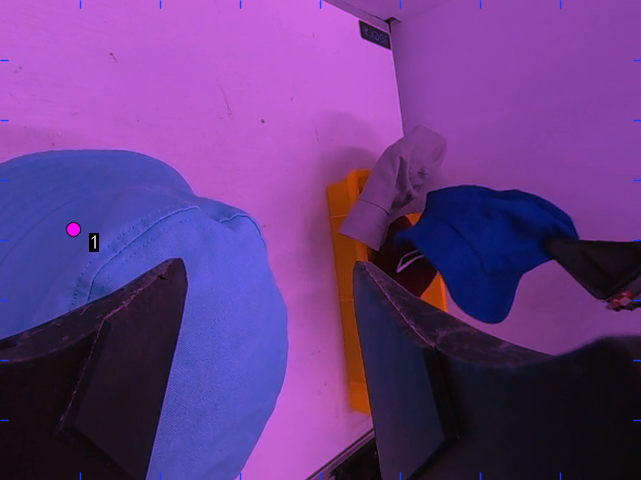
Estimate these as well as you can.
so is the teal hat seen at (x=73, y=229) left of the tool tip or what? Yep.
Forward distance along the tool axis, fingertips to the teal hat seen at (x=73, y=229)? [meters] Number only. 0.057
